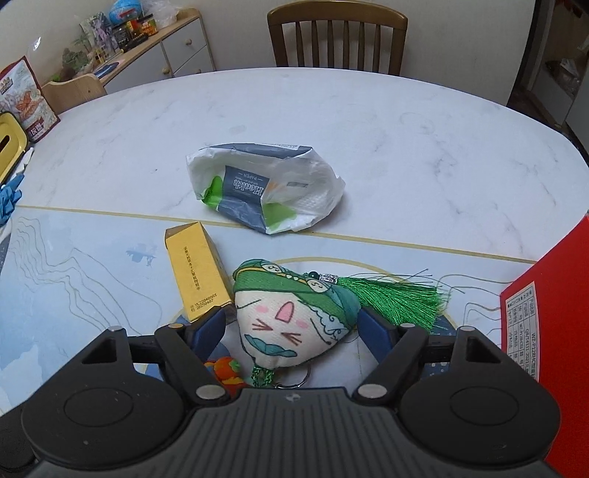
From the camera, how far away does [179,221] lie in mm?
236

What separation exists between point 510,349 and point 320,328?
5.58 inches

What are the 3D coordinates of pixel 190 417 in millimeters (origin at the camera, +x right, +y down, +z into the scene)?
(-22, 37, 48)

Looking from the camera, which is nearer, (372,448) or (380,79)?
(372,448)

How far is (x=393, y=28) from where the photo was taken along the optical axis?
62.0 centimetres

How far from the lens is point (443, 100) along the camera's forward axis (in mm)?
302

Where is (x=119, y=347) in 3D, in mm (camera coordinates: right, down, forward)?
(-53, 32, 69)

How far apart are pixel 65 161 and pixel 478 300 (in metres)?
0.584

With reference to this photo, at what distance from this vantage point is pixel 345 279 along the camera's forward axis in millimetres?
185

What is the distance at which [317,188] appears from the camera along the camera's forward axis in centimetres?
18.9

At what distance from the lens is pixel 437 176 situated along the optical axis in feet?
0.770

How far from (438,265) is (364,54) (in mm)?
899

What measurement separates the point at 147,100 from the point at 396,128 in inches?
15.83

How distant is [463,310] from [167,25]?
3.741ft

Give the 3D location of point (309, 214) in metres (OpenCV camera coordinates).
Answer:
(0.013, -0.023, 0.204)

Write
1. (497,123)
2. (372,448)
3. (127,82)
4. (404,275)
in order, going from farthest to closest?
(127,82) → (497,123) → (404,275) → (372,448)

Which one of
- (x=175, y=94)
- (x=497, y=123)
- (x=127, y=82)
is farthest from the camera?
(x=127, y=82)

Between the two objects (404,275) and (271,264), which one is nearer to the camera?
(271,264)

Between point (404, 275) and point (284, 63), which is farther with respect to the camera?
point (284, 63)

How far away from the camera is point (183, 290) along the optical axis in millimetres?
166

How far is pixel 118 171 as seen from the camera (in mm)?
291

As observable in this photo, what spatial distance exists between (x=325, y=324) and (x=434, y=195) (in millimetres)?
161

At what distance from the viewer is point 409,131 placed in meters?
0.270
